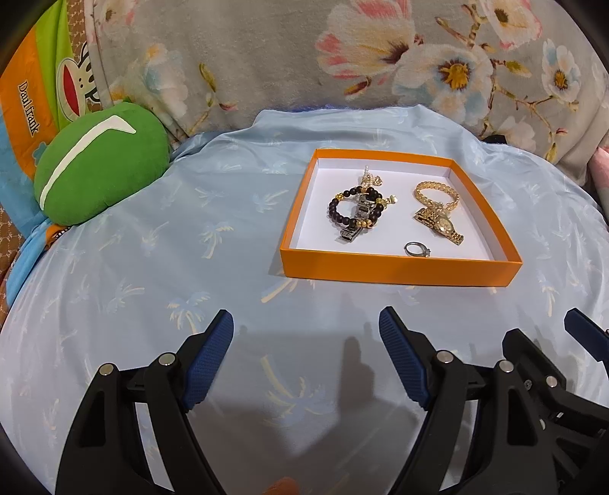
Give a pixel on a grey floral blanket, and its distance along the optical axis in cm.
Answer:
(343, 57), 30.7 cm

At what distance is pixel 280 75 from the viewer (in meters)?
0.351

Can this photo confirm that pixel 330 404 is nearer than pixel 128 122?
Yes

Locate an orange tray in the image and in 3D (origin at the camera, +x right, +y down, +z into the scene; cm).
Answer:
(400, 269), at (6.9, 1.6, 16.0)

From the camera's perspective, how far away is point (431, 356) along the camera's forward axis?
0.229ft

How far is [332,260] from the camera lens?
0.544ft

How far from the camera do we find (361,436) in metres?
0.094

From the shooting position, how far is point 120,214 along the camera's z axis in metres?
0.296

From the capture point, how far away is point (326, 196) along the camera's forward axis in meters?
0.273

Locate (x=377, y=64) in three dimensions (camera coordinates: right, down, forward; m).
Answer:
(0.129, -0.325, 0.307)

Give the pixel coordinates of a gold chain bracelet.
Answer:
[438,192]

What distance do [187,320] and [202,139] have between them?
439mm

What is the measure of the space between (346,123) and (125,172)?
424mm

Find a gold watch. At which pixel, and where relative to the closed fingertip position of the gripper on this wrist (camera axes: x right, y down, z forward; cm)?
(443, 225), offset (14.2, -5.7, 7.7)

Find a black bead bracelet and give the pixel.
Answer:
[356,208]

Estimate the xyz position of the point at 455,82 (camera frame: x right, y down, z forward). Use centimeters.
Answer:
(28.4, -31.0, 28.7)

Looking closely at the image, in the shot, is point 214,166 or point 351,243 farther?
point 214,166

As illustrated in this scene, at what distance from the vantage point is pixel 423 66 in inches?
11.29

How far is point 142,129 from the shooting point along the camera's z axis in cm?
36.7

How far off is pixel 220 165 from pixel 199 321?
288mm

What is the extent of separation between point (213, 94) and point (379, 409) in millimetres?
540

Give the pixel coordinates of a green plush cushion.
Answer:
(99, 164)
